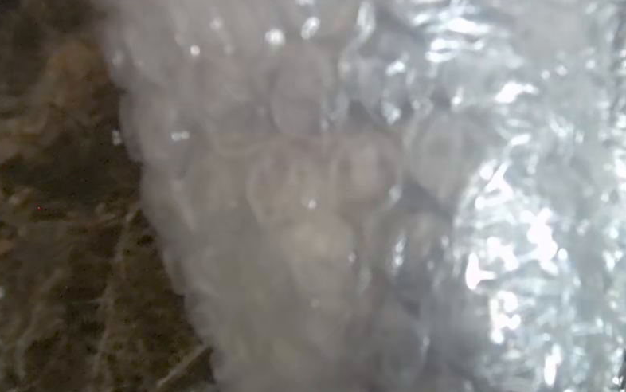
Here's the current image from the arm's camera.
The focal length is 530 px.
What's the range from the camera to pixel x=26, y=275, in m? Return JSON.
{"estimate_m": 0.107}
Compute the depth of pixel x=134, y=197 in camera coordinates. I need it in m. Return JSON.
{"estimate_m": 0.110}
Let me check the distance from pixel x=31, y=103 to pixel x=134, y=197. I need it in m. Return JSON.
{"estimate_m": 0.023}
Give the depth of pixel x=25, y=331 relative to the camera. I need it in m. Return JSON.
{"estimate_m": 0.109}
